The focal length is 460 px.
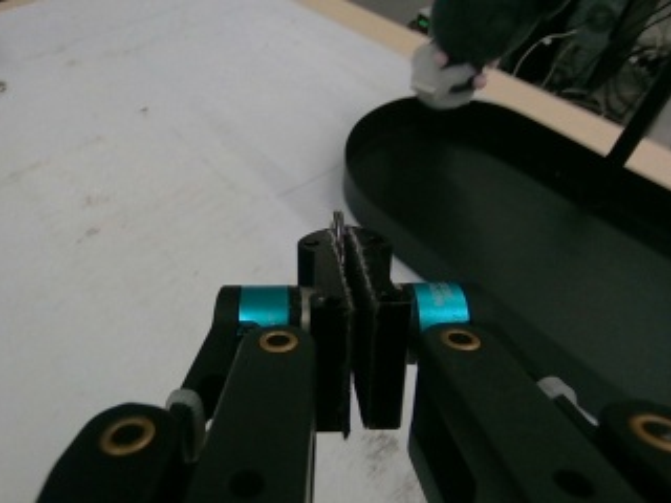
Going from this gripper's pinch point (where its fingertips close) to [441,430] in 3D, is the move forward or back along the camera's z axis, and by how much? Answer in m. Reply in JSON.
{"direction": "back", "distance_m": 0.043}

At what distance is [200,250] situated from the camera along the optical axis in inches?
11.42

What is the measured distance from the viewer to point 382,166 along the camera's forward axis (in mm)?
352

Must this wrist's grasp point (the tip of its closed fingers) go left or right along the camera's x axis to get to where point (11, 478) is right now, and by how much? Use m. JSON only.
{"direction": "left", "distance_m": 0.148}

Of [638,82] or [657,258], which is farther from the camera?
[638,82]

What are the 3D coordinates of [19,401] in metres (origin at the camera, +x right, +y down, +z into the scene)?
(-0.162, 0.077, 0.219)

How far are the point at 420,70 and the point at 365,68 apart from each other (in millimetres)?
138

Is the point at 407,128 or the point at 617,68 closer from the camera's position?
the point at 407,128

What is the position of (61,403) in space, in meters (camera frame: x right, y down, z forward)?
(-0.140, 0.078, 0.220)

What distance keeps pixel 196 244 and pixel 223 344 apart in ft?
0.746

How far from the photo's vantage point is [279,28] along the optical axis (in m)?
0.499

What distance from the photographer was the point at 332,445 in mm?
218

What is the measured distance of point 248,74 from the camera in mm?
432

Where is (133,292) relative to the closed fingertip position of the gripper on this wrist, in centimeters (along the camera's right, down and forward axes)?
(-12.1, 1.8, 15.3)

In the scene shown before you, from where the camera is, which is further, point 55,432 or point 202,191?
point 202,191

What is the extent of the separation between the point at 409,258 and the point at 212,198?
14.5cm

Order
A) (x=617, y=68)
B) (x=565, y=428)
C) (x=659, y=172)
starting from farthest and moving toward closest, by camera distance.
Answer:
1. (x=617, y=68)
2. (x=659, y=172)
3. (x=565, y=428)

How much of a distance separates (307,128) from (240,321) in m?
0.320

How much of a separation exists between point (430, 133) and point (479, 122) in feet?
0.122

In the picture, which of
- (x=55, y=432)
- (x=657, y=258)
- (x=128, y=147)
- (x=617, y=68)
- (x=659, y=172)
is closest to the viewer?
(x=55, y=432)

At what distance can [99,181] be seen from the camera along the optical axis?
1.070ft

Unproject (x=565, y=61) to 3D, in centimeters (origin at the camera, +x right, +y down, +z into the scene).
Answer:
(77.2, -64.3, 161.1)

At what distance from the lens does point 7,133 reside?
358 millimetres

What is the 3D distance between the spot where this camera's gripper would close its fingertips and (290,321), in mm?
31

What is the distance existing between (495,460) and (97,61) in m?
0.513

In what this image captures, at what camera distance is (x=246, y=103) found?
401mm

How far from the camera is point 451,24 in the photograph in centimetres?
29.2
